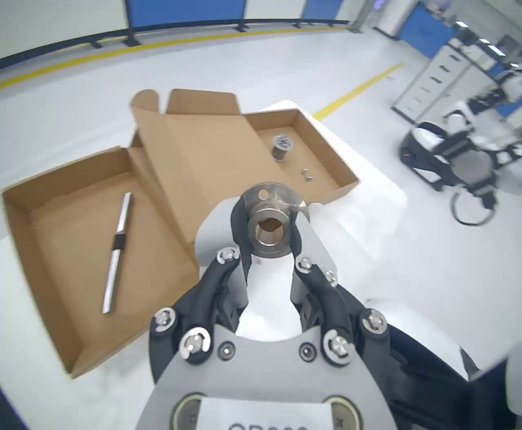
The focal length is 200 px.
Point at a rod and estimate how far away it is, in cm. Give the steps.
Location: (117, 252)
Edge pixels: (106, 313), (128, 192)
Size in pixels = √((128 - 106)² + (313 - 192)²) = 123 px
True size ≈ 23.3 cm
Depth = focal length × true size / size in pixels = 200 × 23.3 / 123 = 37.9 cm
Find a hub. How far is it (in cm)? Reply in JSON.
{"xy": [280, 146], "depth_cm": 53.4}
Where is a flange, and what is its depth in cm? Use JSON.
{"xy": [272, 196], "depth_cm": 13.3}
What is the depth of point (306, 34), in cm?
287.9
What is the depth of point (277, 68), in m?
2.100
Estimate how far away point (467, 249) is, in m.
1.504
